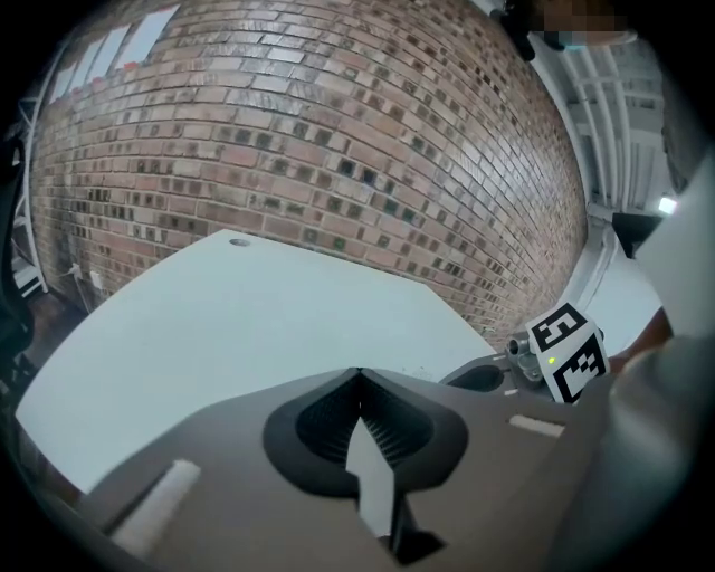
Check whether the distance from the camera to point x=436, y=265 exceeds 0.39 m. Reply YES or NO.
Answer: YES
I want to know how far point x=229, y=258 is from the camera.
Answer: about 0.304 m
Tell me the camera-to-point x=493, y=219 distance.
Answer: about 0.651 m
